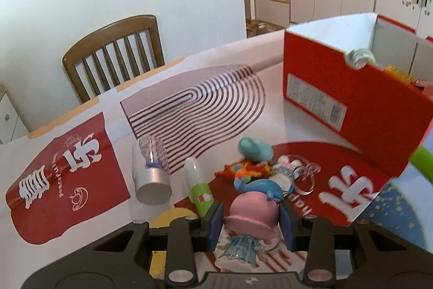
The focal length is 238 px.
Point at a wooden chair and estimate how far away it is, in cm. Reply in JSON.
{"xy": [115, 52], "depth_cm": 88.4}
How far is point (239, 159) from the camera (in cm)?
26.9
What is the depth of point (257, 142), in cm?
24.8
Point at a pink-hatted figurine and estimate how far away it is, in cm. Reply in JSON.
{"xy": [253, 224], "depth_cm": 13.5}
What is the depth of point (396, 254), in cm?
6.1
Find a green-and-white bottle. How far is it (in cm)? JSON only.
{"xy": [200, 188], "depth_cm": 22.8}
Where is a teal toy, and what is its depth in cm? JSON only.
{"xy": [255, 149], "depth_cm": 24.5}
